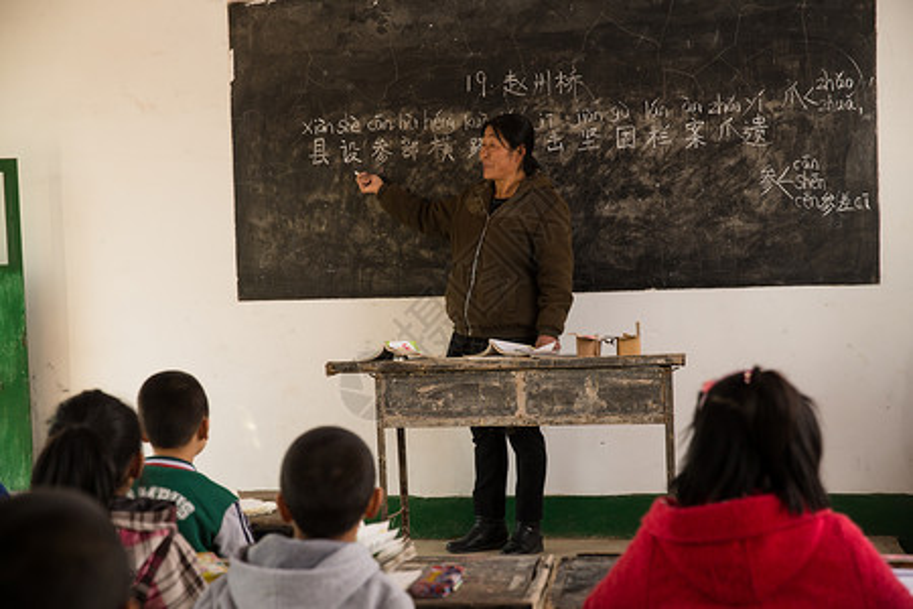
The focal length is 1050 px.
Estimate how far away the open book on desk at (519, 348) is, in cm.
361.5
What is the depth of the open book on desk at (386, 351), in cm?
373.0
